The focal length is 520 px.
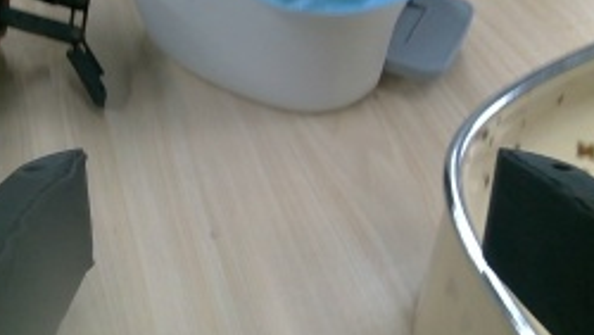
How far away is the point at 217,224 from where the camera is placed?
0.923 feet

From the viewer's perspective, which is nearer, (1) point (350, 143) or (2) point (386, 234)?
(2) point (386, 234)

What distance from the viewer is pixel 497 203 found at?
0.325ft

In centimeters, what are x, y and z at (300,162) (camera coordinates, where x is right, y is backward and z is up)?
(0.1, -30.2, 0.3)

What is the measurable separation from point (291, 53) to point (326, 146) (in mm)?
62

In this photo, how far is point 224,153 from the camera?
306 mm

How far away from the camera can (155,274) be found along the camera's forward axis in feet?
0.873

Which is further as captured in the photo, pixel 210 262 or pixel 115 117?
pixel 115 117

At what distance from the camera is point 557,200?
8.5 centimetres

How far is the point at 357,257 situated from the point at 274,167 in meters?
0.070

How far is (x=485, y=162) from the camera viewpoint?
0.165 m

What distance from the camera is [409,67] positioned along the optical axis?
0.304 m

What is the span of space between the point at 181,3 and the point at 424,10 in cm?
15.1

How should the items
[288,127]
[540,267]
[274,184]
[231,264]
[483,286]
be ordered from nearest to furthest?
[540,267], [483,286], [231,264], [274,184], [288,127]

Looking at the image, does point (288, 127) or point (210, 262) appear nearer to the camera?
point (210, 262)

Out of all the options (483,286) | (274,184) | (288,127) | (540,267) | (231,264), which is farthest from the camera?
(288,127)

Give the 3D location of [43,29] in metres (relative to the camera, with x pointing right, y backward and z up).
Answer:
(-0.151, -0.290, 0.082)

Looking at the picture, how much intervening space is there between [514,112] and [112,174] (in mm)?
222

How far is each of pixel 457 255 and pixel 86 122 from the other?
253 mm

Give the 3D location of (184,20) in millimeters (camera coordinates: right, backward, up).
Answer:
(-64, -285, 84)

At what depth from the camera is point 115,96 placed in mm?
331

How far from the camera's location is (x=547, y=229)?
87mm
